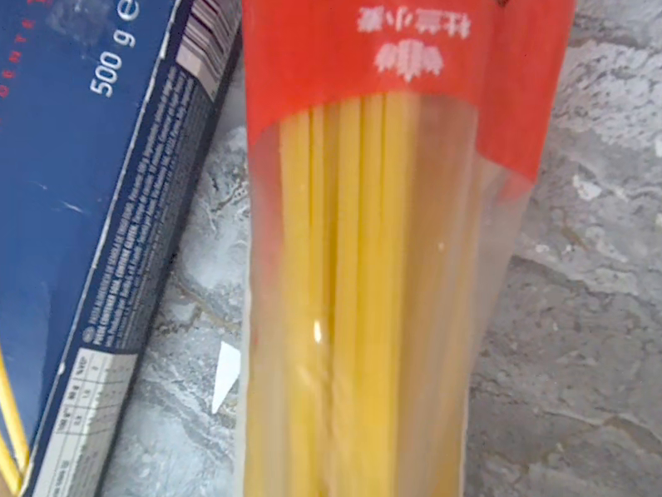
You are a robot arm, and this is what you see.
Please tell me the depth of pixel (113, 472) as seen from the camera.
(a) 0.15m
(b) 0.24m
Answer: a
Please tell me the depth of pixel (629, 437) as seen from the camera.
(a) 0.27m
(b) 0.06m
(c) 0.13m
Answer: c
Please tell me the depth of pixel (56, 494) as seen from the camera.
(a) 0.22m
(b) 0.13m
Answer: b
